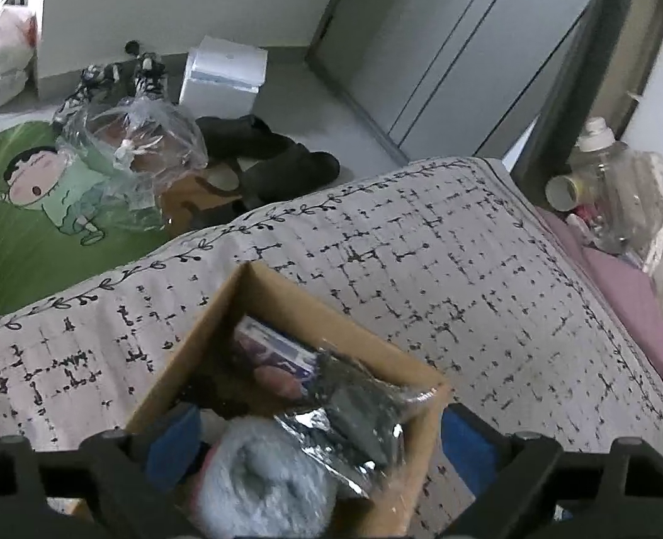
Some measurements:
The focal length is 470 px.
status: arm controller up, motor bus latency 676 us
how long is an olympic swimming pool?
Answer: 50 metres
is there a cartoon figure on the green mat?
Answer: Yes, the green mat has a cartoon figure on it.
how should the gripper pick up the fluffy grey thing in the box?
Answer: Close gently around its middle and lift straight up so it clears the box walls.
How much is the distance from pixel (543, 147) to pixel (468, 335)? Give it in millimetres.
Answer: 409 mm
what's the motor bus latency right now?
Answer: 676 us
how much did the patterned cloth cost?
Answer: Can't tell from a photo.
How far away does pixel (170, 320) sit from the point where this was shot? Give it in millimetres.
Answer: 337 mm
